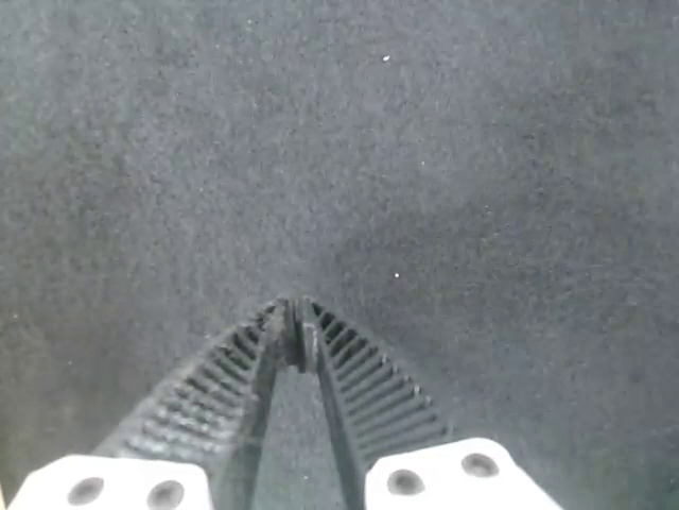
[INFO] line length the point at (214, 31) to the point at (336, 79) (centimetres): 3.9
[INFO] range to the point at (668, 55) (centimetres): 13.4
[INFO] camera-to-point at (550, 101) distance (centimetres): 13.7
[INFO] the point at (187, 29) depth estimate (centimetres): 14.3
